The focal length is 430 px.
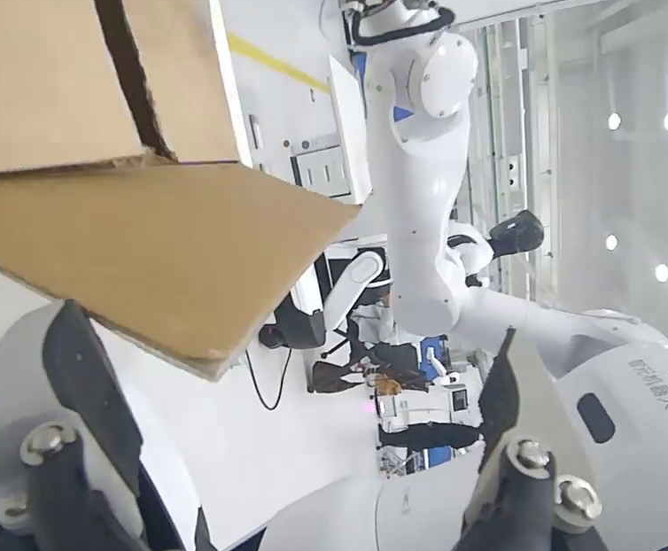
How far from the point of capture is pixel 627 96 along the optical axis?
5952 millimetres

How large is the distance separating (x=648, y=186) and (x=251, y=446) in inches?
252.61

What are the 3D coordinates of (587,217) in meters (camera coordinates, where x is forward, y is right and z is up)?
(6.663, 3.783, 0.855)

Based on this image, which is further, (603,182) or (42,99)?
(603,182)

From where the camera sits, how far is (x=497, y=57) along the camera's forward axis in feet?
21.55

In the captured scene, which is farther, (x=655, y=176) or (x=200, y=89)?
(x=655, y=176)

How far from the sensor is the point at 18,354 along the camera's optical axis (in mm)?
80

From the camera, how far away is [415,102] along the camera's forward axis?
0.43 metres

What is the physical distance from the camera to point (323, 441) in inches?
131.21

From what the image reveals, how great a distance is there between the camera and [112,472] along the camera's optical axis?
0.250 ft

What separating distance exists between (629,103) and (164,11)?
23.819 feet

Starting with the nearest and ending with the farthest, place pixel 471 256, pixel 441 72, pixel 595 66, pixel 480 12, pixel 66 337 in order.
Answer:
1. pixel 66 337
2. pixel 441 72
3. pixel 471 256
4. pixel 480 12
5. pixel 595 66

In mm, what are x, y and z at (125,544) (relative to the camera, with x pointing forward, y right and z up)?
(60, -33, -43)

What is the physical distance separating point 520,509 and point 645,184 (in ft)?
24.46

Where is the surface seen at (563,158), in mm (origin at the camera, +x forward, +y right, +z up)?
(6557, 3346, 1704)

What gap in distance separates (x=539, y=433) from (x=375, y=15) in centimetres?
40.1

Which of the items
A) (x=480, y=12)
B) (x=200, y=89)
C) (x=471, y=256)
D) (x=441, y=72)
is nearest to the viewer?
(x=200, y=89)

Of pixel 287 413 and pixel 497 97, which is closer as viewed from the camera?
pixel 287 413

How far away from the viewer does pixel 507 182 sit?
7.12 metres

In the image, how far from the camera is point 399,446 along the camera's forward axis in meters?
4.74

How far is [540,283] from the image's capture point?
22.952 feet

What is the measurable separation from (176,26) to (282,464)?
266.5 cm

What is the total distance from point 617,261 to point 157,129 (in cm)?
769.7
